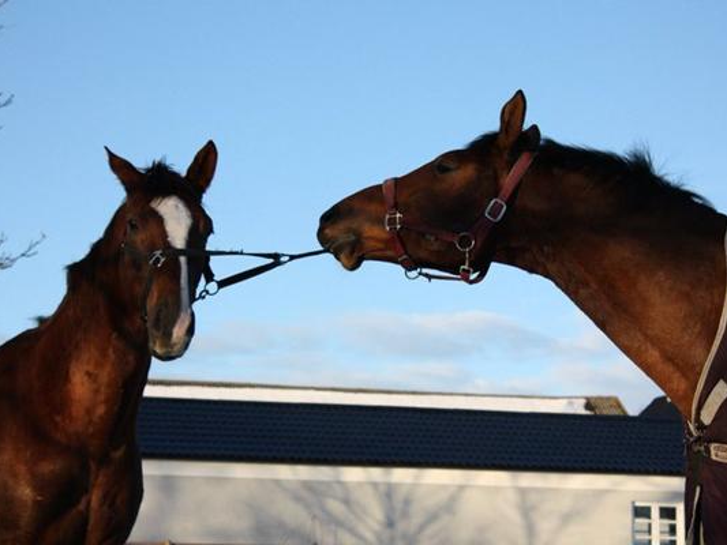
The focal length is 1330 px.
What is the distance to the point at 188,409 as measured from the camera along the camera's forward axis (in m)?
36.6

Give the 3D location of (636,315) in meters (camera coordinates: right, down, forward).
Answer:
(1.14, 0.18, 5.58)

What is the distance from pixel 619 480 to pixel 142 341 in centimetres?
3105

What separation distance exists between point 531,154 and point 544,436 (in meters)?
33.5

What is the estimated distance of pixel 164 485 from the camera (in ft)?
113

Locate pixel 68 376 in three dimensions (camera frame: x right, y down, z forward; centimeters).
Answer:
(-191, 68, 860)

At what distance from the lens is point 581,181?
582 cm

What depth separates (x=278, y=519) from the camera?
35401mm

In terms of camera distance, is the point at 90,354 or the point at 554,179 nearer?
the point at 554,179

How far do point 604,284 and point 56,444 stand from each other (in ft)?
13.7

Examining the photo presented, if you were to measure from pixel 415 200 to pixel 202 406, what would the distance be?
3164 cm

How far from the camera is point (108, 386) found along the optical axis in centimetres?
855

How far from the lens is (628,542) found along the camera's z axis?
37801 mm

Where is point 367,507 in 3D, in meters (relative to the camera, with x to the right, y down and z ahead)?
(0.11, 6.41, 36.22)

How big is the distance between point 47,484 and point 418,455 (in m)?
29.2

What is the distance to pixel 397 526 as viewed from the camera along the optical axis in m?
36.3

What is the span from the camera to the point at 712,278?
5.45 m

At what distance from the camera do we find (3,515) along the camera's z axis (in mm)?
8197

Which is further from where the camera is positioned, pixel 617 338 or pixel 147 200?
pixel 147 200

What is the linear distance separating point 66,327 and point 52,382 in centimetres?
40

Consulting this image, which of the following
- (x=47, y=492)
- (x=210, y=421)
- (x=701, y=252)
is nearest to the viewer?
(x=701, y=252)

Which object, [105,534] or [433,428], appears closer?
[105,534]

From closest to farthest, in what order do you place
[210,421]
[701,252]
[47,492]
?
1. [701,252]
2. [47,492]
3. [210,421]
